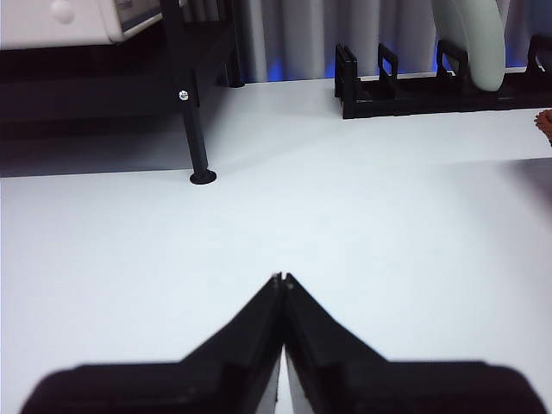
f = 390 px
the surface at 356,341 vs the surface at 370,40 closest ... the surface at 356,341
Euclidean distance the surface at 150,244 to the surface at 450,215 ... 26.0 cm
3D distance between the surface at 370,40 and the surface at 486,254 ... 54.8 cm
